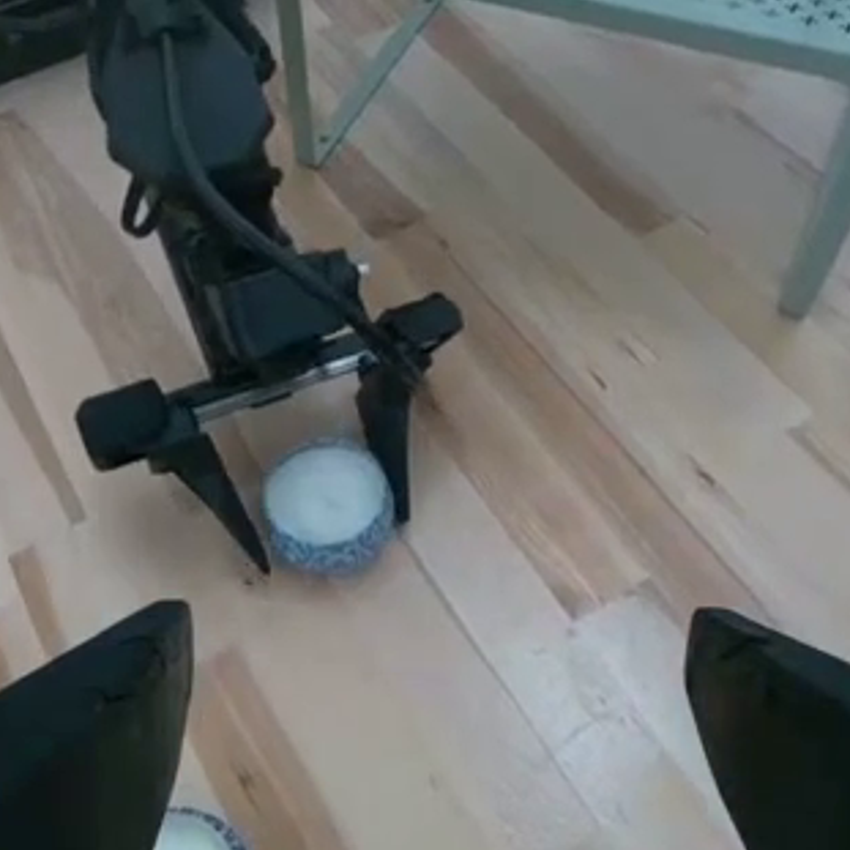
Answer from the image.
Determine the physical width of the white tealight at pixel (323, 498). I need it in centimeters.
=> 5.6 centimetres
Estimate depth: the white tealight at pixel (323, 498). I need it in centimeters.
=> 41.3 centimetres
